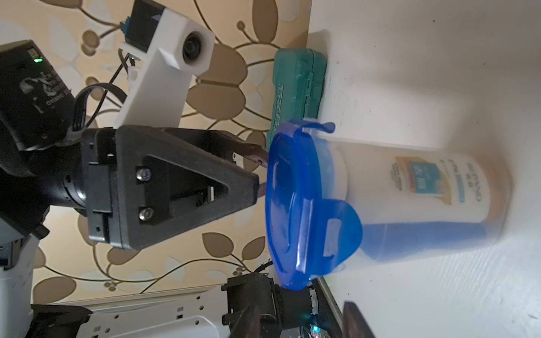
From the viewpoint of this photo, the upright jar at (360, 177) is 11.8 centimetres away.
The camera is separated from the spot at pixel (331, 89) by 39.4 centimetres.
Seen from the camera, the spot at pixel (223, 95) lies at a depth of 58.8 centimetres.
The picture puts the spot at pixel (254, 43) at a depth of 55.9 centimetres.
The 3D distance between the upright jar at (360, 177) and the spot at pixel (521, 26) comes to 14.4 centimetres.
